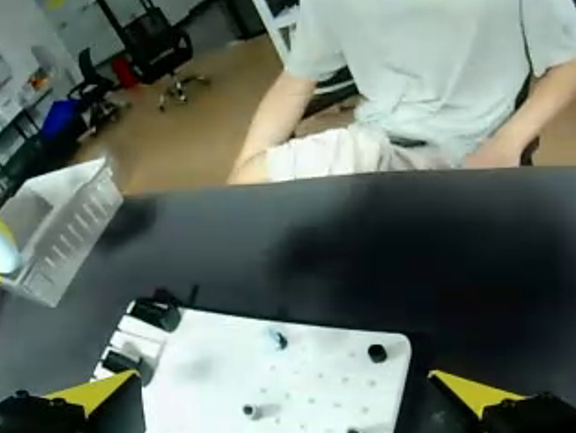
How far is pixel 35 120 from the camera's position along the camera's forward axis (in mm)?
3660

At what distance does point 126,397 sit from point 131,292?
1.218 feet

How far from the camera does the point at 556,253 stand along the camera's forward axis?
25.6 centimetres

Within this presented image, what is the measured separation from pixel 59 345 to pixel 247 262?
0.909ft

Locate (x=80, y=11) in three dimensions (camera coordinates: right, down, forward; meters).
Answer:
(-2.572, -2.581, 3.860)

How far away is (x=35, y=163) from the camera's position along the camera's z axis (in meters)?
3.04

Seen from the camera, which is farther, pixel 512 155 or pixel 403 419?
pixel 512 155

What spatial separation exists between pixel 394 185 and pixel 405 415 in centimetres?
22.8

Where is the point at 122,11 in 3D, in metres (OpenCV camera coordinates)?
(-1.978, -2.478, 3.913)

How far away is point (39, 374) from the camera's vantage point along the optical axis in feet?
1.29

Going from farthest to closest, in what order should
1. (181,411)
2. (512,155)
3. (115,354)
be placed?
(512,155) > (115,354) > (181,411)

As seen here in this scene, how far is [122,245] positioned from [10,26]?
4.86 m

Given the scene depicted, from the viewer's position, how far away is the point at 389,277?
309 mm

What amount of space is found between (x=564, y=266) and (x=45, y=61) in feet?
17.16

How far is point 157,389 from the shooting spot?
30.8 cm

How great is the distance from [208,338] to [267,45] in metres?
3.48

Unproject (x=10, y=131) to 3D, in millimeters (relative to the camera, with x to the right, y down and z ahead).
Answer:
(-2903, -941, 3263)

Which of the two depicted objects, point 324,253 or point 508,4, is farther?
point 508,4

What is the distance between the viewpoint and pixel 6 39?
132.50 inches

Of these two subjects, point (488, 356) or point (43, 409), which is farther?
point (488, 356)

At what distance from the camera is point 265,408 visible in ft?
0.85

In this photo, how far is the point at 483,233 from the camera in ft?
0.99

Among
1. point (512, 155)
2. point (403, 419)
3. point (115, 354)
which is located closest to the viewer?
point (403, 419)
